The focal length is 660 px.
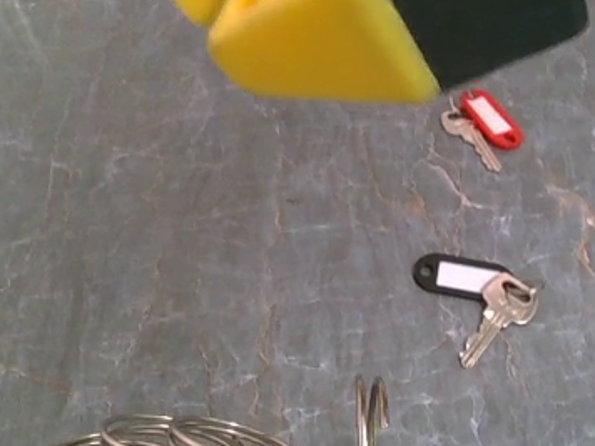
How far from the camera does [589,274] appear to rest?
307 mm

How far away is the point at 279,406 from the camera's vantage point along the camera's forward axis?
269 mm

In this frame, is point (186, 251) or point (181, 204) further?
point (181, 204)

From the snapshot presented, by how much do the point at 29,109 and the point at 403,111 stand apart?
0.721 feet

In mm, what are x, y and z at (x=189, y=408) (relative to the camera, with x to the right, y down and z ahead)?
(-44, 76, 270)

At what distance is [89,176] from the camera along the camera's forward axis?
0.362m

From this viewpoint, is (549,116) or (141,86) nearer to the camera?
(549,116)

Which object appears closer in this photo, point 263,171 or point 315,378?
point 315,378

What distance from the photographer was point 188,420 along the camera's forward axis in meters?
0.279

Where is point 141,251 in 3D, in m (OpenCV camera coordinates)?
(-0.075, 0.014, 0.326)

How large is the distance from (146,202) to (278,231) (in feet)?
0.234

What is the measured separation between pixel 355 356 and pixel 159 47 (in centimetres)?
25.9

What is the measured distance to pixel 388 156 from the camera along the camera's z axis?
1.200ft

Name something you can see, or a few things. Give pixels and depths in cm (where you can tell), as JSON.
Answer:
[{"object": "black-tagged key", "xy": [467, 283], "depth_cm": 30.2}, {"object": "red-tagged key", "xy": [488, 119], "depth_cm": 37.5}, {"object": "keyring", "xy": [151, 445]}]

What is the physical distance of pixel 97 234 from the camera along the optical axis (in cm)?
33.4

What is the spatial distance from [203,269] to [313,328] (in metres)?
0.062

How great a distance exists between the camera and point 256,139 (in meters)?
0.378

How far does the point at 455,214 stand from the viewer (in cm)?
33.5
